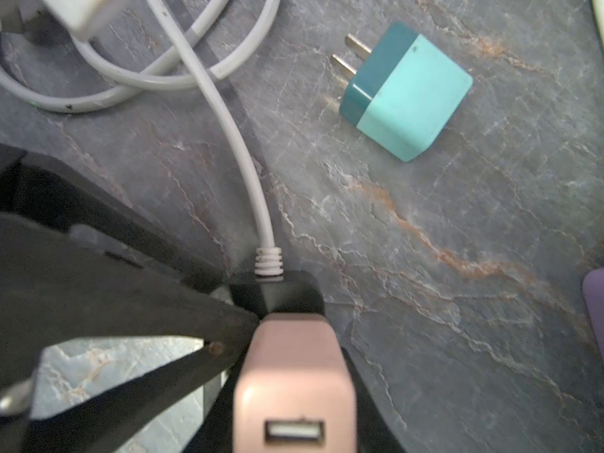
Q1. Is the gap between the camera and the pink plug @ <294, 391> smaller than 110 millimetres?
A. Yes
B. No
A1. A

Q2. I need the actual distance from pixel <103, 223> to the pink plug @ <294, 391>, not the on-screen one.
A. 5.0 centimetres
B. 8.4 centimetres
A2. B

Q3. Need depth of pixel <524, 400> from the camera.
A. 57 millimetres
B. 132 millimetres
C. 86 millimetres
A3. B

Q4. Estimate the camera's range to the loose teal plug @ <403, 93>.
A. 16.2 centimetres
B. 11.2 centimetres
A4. B

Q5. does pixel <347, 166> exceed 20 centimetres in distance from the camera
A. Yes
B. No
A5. B

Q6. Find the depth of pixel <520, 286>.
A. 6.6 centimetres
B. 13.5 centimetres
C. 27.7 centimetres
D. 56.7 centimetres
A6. B

